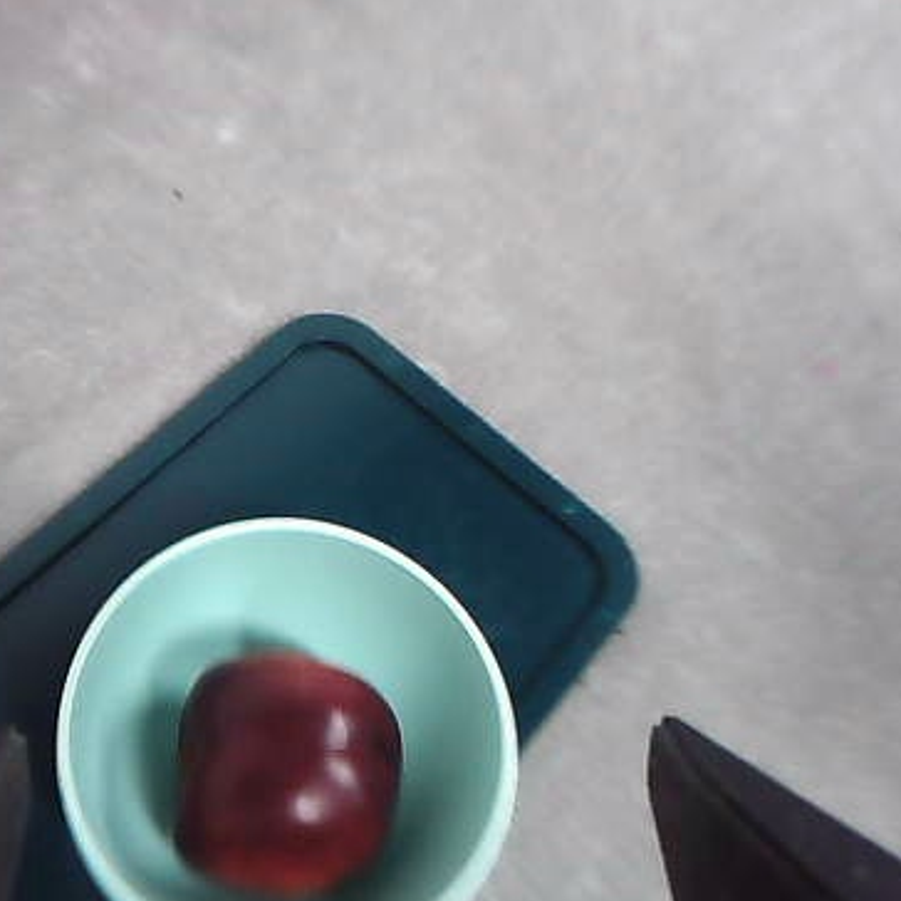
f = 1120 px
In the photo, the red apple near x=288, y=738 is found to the left of the gripper.
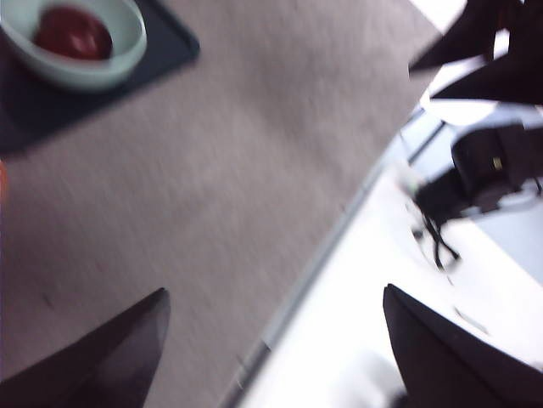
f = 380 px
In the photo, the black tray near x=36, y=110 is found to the left of the gripper.
